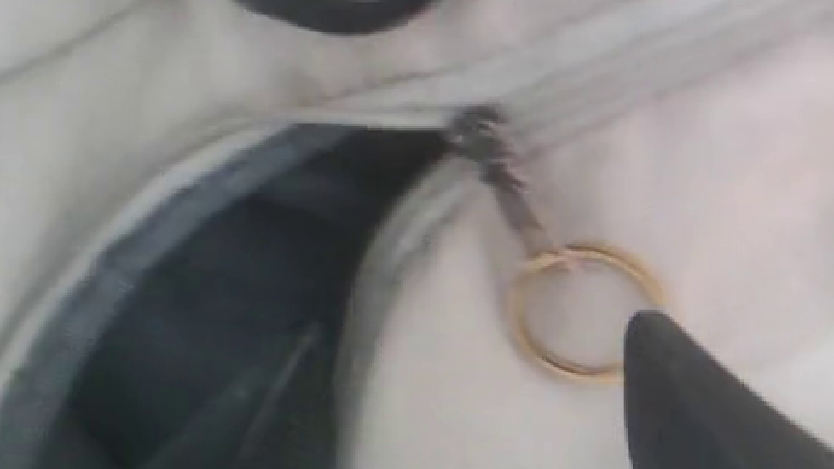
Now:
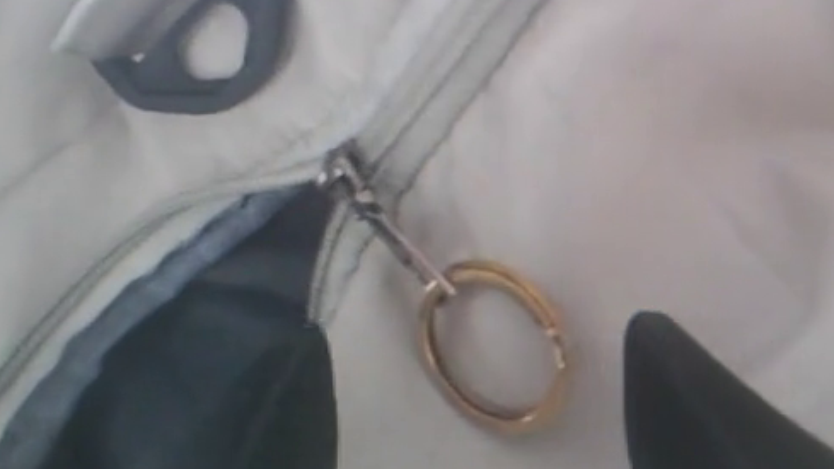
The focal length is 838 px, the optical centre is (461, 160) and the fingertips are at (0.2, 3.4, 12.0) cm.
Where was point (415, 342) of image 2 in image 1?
[502, 297]
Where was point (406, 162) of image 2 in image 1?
[546, 136]
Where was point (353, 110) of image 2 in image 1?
[505, 73]
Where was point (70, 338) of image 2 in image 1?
[107, 247]
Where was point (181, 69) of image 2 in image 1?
out of view
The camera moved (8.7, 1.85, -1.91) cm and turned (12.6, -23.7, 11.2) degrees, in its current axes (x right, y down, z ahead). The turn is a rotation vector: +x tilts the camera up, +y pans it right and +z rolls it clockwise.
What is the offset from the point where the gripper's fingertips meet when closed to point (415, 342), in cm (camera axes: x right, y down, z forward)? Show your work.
Match in image 1: (502, 297)
Lens distortion: small
Corrected for the turn = (502, 297) rotated by (-12.6, 23.7, -11.2) degrees = (948, 478)
Disparity in x = 948 - 415 = 533 px
Pixels from centre = 948 - 461 = 487 px
Depth = (focal length * move right - pixels from centre * move ahead) / disparity = (838 * 8.7 - 487 * (-1.91)) / 533 = (7290.6 - (-930.17)) / 533 = 8220.77 / 533 = 15.4 cm
Right of the camera = (x - centre x) * depth / focal length = (415 - 461) * 15.4 / 838 = -0.8 cm
Down from the camera = (y - centre y) * depth / focal length = (342 - 160) * 15.4 / 838 = 3.3 cm
Offset = (right, down, depth) - fingertips = (-0.8, 3.3, 15.4) - (0.2, 3.4, 12.0) = (-1.0, -0.1, 3.4) cm
Would the fingertips close on that exact spot? no
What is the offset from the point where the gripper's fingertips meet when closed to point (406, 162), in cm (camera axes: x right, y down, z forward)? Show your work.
Match in image 1: (546, 136)
Lens distortion: small
Corrected for the turn = (546, 136) rotated by (-12.6, 23.7, -11.2) degrees = (951, 277)
Disparity in x = 951 - 406 = 545 px
Pixels from centre = 951 - 461 = 490 px
Depth = (focal length * move right - pixels from centre * move ahead) / disparity = (838 * 8.7 - 490 * (-1.91)) / 545 = (7290.6 - (-935.9)) / 545 = 8226.5 / 545 = 15.1 cm
Right of the camera = (x - centre x) * depth / focal length = (406 - 461) * 15.1 / 838 = -1.0 cm
Down from the camera = (y - centre y) * depth / focal length = (162 - 160) * 15.1 / 838 = 0.0 cm
Offset = (right, down, depth) - fingertips = (-1.0, 0.0, 15.1) - (0.2, 3.4, 12.0) = (-1.2, -3.4, 3.1) cm
Would the fingertips close on that exact spot? no
